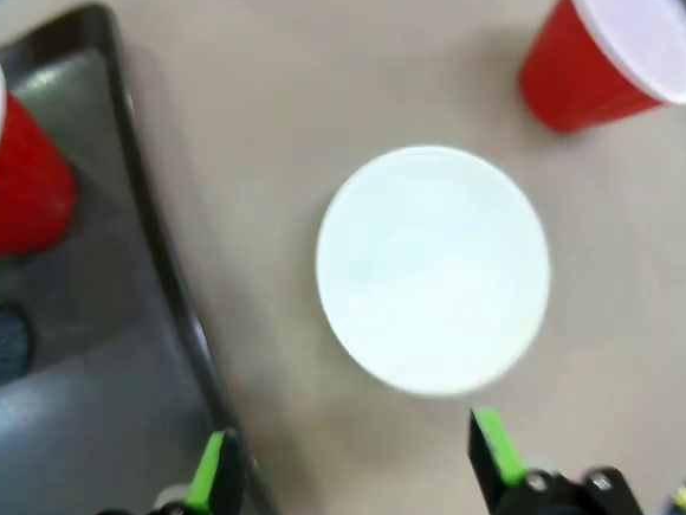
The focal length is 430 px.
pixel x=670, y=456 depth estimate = 11 inches
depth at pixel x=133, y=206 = 8 inches
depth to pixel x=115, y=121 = 8 inches
